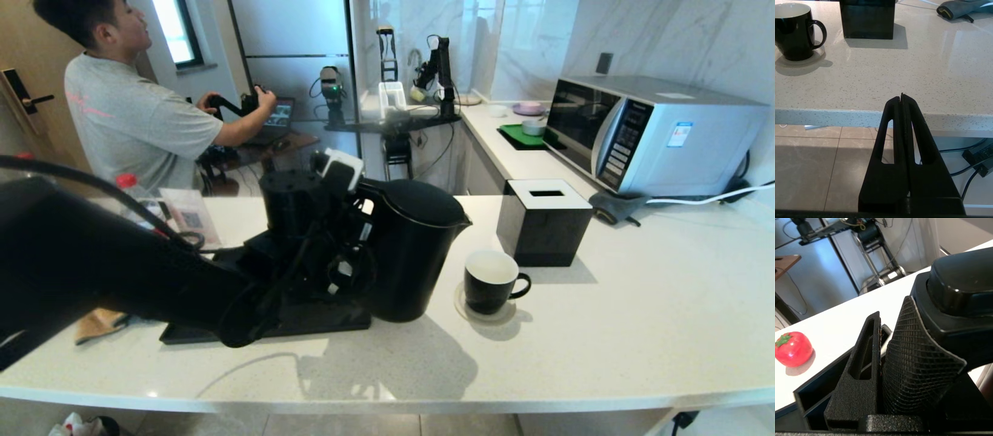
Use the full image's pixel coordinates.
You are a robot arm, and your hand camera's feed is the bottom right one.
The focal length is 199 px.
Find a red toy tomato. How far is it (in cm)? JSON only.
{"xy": [792, 349], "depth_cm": 40.0}
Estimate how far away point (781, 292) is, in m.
1.461
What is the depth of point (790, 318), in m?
1.394
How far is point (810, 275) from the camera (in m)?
1.572
